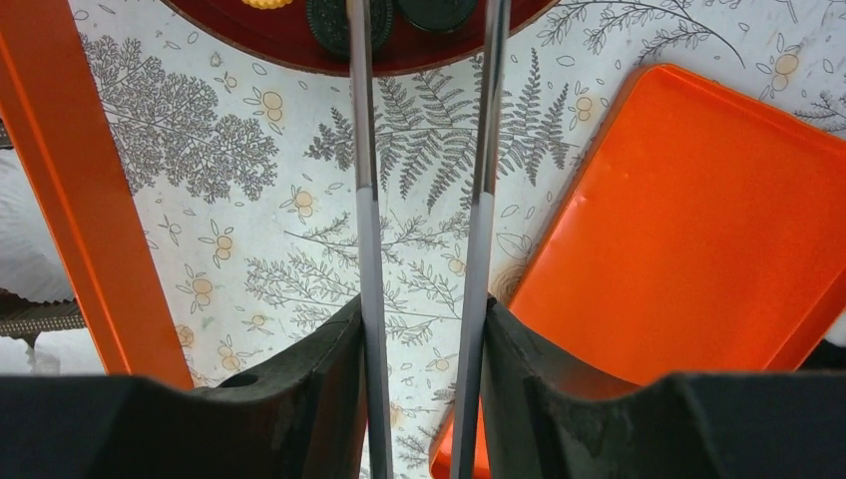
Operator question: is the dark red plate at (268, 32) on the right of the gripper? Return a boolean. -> false
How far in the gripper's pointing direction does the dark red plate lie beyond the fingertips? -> around 15.3 cm
